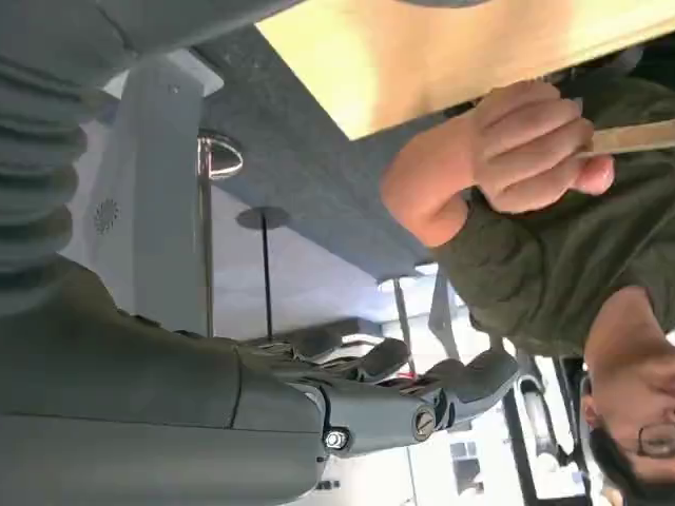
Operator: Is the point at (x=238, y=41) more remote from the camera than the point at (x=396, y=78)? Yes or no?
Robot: Yes.
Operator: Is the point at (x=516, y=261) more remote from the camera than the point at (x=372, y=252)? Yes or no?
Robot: No.
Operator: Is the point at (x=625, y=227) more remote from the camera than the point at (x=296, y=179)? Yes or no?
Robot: No.
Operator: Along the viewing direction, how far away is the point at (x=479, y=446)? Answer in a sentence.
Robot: The camera is 507 centimeters from the point at (x=479, y=446).
